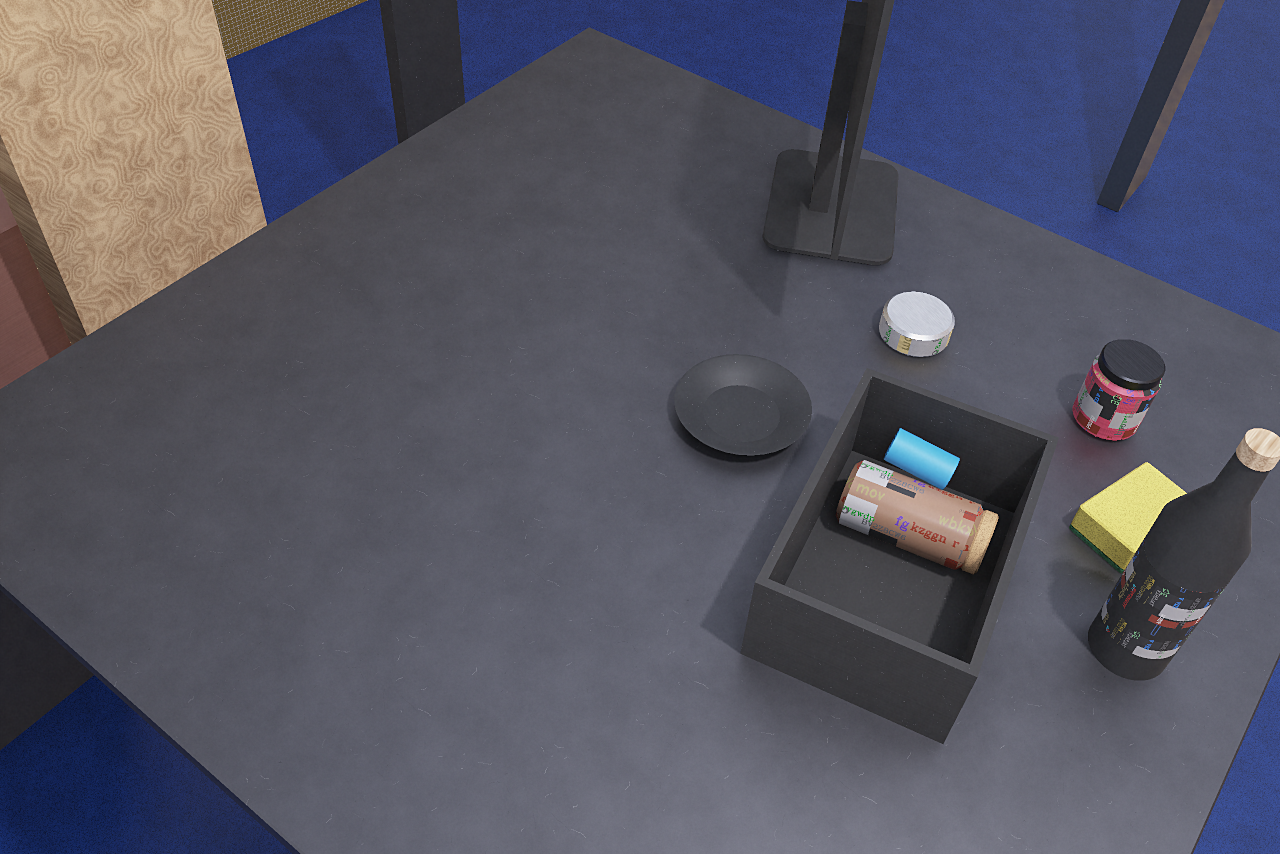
- What's the distance to the sponge at column 1124, row 514 from the camera position?
- 1.186m
- So how far away from us is the spot at pixel column 742, row 777 in this picture?
- 1.020m
- Depth to the cylinder at column 921, row 459, please.
- 1.151m
- What's the z-distance of the spot at pixel column 789, row 164 from the camera?
- 1.615m
- how far away is the jar at column 916, row 517 from the camera in this shot
- 1.139m
- Please compare the spot at pixel column 873, row 552 and the can at column 916, row 324 and say which is nearer to the camera.
- The spot at pixel column 873, row 552
